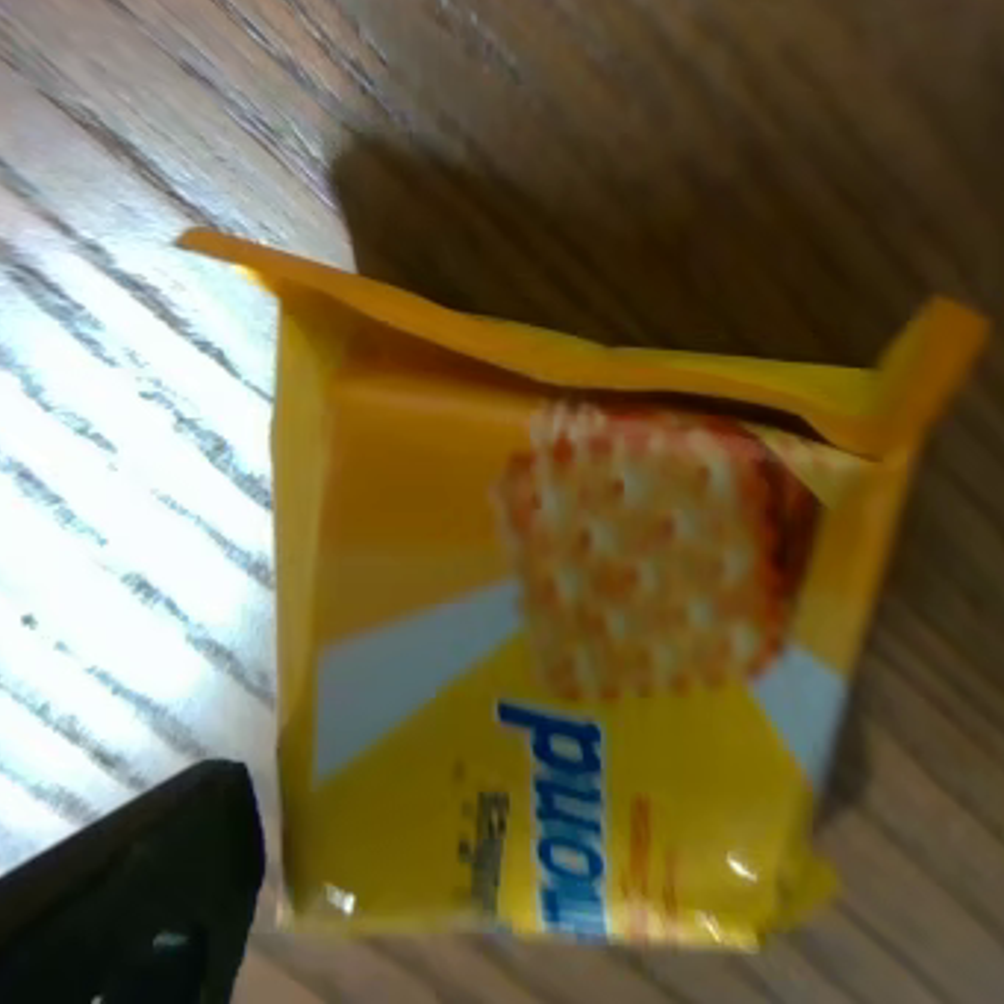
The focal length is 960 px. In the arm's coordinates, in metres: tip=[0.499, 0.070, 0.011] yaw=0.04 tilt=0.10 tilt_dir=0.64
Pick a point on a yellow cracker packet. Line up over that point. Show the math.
Yellow cracker packet: at (587, 519)
Going straight down, the gripper lands at: (621, 814)
Offset right in the picture ≈ -0.003 m
Offset up in the picture ≈ 0.035 m
Picture right, in the arm's axes = (cos(yaw), sin(yaw)) = (cos(0.04), sin(0.04)) = (0.999, 0.040)
Picture up, in the arm's axes = (-sin(yaw), cos(yaw)) = (-0.040, 0.999)
Move = offset right × picture right + offset up × picture up = -0.003 × (0.999, 0.040) + 0.035 × (-0.040, 0.999) = (-0.004, 0.035) m
Goal = tip + move = (0.499, 0.070) + (-0.004, 0.035) = (0.495, 0.105) m
Length of the move = √((-0.004)² + 0.035²) = 0.035 m
Lined up to begin with (within 0.02 m)? 0.035 ≥ 0.02, so no
